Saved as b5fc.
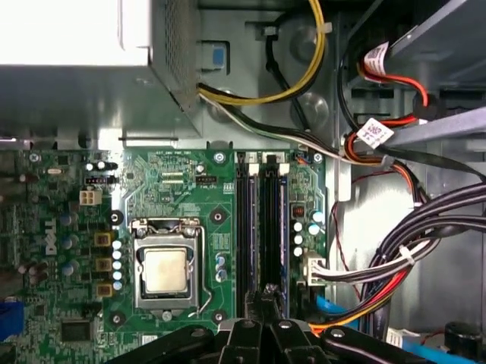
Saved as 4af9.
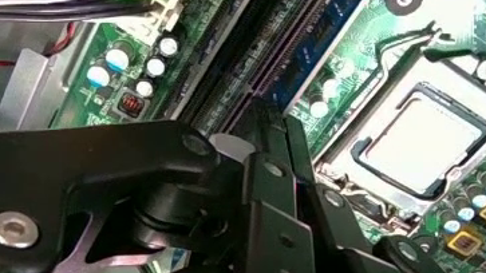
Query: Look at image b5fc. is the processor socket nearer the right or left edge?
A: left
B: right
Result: A
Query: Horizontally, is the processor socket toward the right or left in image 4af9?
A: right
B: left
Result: A
